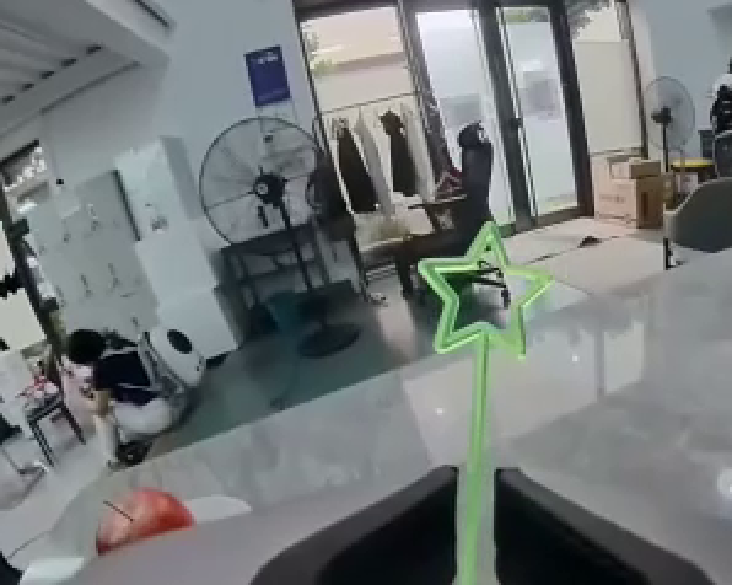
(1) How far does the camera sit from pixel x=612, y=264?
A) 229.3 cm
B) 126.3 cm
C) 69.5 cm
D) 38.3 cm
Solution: A)
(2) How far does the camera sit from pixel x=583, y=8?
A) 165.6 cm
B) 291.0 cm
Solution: B)
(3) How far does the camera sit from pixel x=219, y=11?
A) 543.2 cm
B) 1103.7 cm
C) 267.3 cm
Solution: C)
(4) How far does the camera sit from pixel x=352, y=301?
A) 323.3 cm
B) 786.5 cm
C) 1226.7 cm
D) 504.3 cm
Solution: A)
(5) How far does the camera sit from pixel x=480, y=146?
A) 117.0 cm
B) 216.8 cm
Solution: B)
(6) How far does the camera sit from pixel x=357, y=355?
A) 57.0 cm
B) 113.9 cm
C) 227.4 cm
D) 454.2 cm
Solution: C)
